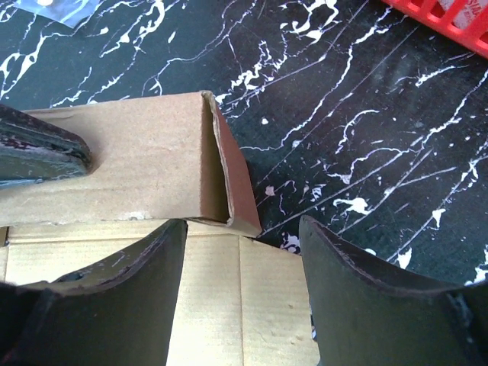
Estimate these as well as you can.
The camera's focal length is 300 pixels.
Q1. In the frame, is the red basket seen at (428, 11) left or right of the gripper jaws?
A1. right

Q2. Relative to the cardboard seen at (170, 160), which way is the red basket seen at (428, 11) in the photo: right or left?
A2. right

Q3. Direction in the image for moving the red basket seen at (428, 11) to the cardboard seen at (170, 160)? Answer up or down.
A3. down

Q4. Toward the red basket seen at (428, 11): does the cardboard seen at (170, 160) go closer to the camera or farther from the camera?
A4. farther

